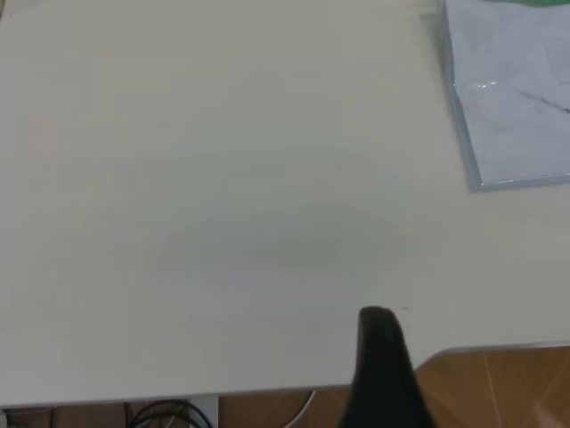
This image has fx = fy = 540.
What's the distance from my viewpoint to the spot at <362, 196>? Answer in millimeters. 522 mm
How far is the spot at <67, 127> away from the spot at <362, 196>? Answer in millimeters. 308 mm
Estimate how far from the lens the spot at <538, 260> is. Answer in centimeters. 49.0 cm
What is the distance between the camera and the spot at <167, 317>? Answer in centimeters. 47.5 cm
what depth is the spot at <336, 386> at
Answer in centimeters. 44.9 cm
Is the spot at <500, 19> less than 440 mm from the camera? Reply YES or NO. NO
